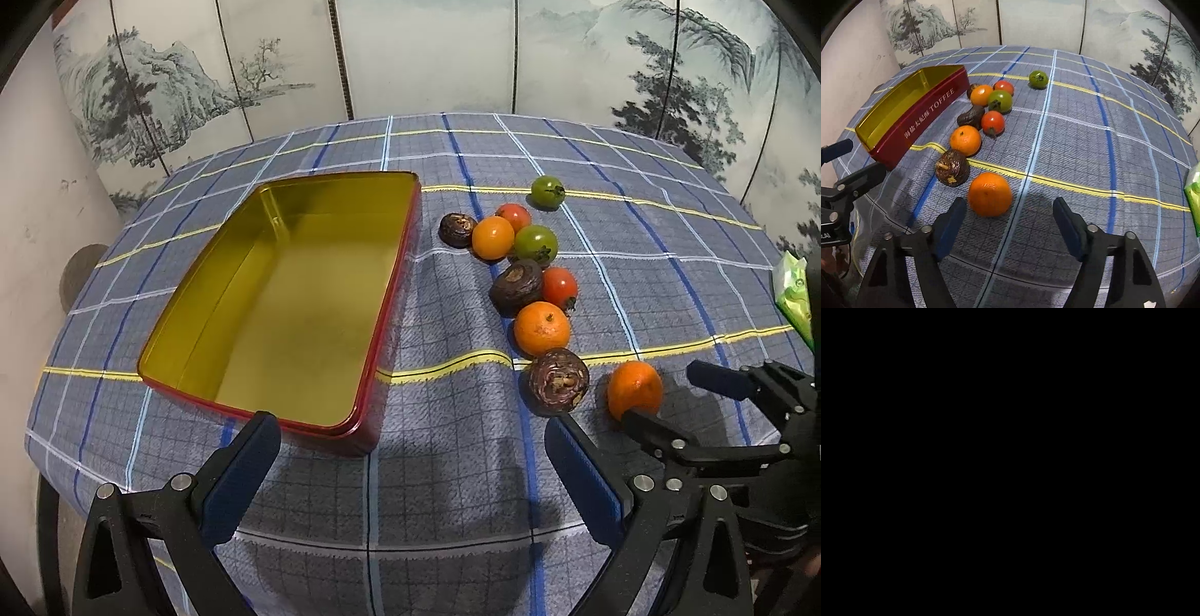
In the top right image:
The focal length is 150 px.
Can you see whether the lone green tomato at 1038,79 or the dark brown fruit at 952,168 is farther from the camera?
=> the lone green tomato
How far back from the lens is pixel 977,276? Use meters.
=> about 0.10 meters
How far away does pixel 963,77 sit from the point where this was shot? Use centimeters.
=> about 24 centimeters
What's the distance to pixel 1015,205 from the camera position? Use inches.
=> about 6 inches
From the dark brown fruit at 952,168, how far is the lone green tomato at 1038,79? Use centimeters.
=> about 21 centimeters
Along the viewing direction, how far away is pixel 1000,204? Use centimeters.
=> about 12 centimeters
